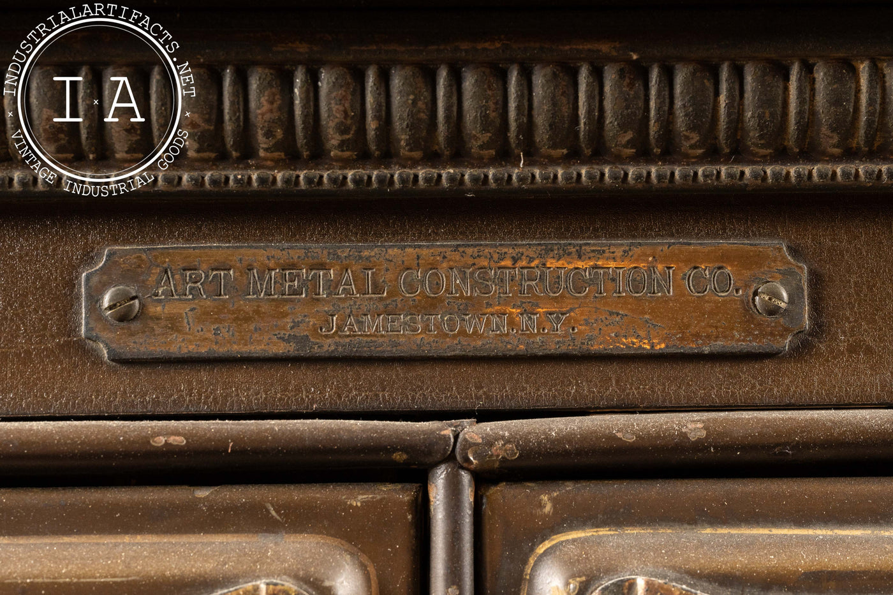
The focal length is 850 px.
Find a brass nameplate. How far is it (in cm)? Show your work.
Location: (442, 301)
Opposite edges: (88, 301), (801, 296)
Size in the image = √((801 - 88)² + (301 - 296)²) = 713 px
Actual size ≈ 9.4 cm
Depth = focal length · actual size / size in the image = 850 · 9.4 / 713 = 11.2 cm
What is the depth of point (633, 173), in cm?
11.0
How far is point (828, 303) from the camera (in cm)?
11.5
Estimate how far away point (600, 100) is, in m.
0.109
